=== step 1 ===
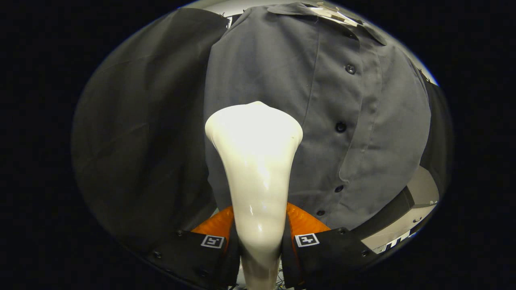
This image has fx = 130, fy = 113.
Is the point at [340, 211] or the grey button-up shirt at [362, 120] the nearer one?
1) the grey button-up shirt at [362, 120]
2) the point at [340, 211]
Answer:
1)
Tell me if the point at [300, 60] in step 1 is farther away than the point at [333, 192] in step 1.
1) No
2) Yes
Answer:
1)
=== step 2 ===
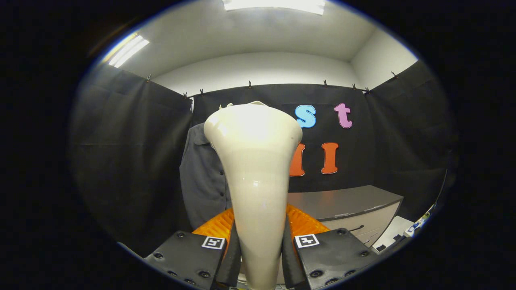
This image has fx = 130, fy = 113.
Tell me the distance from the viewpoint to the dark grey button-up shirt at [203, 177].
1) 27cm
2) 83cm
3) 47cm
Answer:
3)
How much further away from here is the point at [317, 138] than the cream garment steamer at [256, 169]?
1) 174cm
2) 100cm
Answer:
2)
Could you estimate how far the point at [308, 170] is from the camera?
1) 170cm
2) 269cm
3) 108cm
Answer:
3)
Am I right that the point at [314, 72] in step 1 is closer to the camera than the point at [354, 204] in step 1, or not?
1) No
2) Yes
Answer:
2)
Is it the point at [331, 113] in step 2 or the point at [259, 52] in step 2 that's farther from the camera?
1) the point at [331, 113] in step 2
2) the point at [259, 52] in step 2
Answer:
2)
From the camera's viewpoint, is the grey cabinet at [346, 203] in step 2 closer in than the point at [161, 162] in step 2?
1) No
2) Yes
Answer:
2)
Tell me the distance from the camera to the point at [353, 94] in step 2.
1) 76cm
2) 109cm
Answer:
2)
